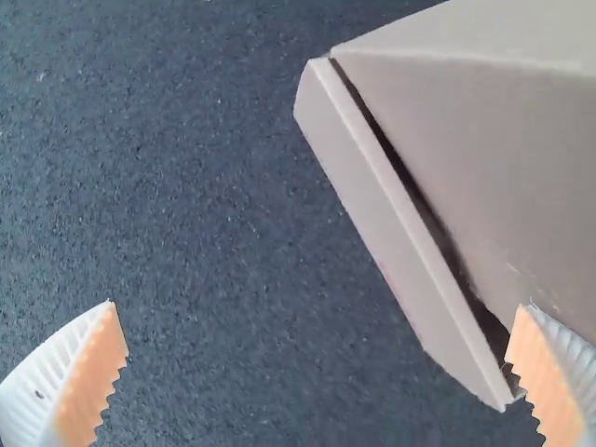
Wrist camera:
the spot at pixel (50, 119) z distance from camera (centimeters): 21
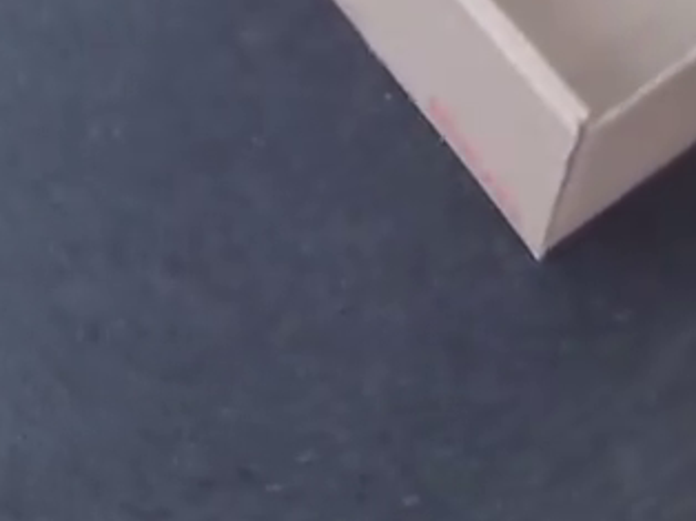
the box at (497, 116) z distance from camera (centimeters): 29
